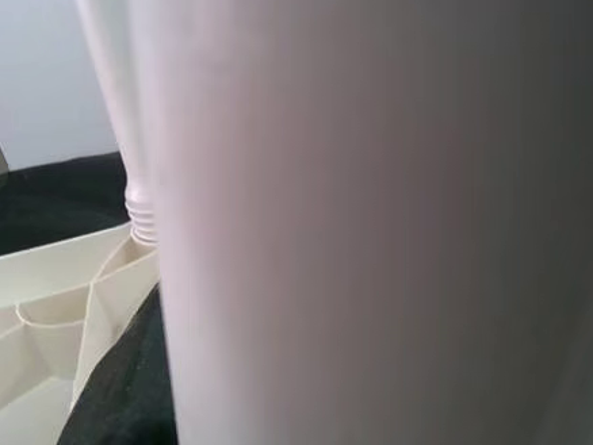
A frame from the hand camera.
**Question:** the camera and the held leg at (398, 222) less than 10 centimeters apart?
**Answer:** Yes.

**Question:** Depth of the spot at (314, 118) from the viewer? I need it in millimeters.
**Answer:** 52

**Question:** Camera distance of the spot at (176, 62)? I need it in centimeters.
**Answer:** 6.5

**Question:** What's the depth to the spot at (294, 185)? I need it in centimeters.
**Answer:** 5.4

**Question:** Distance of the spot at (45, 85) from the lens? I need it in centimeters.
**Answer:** 42.2

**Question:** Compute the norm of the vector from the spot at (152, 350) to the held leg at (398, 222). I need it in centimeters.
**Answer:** 3.9

